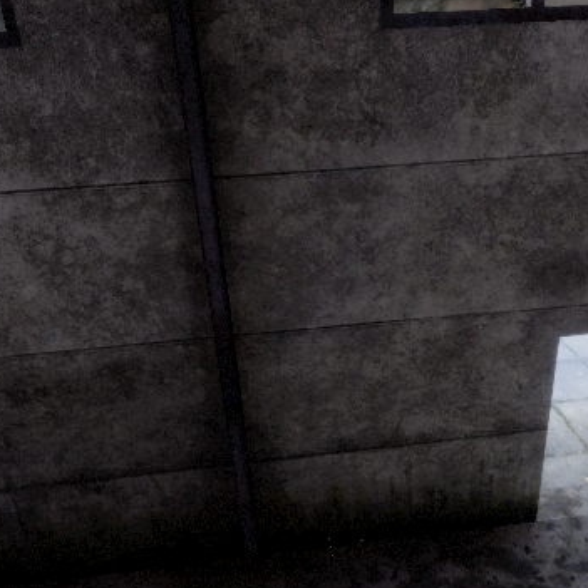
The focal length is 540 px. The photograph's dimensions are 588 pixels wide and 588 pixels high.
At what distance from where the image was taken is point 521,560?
525 cm

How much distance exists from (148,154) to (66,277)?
118 centimetres

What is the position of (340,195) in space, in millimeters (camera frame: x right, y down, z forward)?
(369, -770, 4075)

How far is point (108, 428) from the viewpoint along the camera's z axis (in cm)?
486

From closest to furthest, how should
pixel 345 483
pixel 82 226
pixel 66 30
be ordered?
pixel 66 30 < pixel 82 226 < pixel 345 483

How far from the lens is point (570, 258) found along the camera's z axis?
439 cm

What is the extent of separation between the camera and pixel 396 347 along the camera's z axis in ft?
15.3

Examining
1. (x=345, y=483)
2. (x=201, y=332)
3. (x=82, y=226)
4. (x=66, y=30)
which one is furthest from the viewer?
(x=345, y=483)

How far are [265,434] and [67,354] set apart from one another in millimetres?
1826

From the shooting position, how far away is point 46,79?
3.65 meters

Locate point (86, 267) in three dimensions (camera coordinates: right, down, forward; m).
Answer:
(-1.59, -0.22, 4.23)

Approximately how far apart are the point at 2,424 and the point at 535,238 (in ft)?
15.6

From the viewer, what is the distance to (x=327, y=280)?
172 inches

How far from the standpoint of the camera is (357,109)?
12.5ft

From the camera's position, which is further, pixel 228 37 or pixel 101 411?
pixel 101 411

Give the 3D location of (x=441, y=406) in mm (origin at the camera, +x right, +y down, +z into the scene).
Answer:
(1373, 1024, 4950)

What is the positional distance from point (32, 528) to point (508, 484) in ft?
15.0

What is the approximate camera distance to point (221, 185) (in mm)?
4004

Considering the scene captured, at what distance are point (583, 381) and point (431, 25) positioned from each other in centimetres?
629

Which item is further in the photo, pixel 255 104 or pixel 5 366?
pixel 5 366

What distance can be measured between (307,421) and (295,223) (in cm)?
187

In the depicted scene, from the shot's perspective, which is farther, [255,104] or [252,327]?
[252,327]

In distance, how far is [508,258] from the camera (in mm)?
4363
